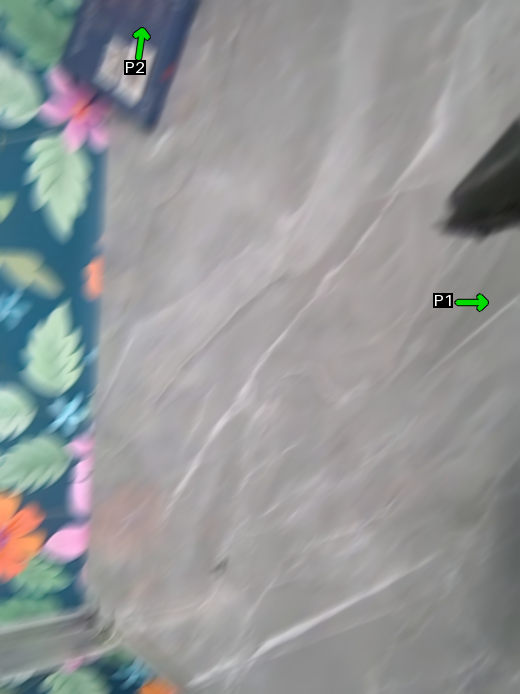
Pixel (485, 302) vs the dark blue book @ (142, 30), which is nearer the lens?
Pixel (485, 302).
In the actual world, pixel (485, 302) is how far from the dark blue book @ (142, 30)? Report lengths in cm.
About 30.5 centimetres.
